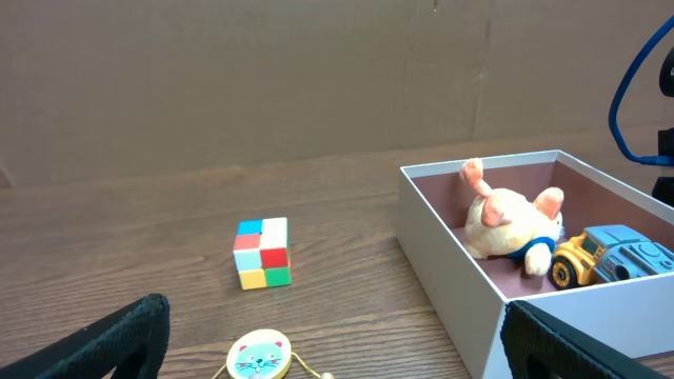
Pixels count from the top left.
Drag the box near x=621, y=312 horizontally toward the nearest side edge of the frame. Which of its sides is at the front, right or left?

right

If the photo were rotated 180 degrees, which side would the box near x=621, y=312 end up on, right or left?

left

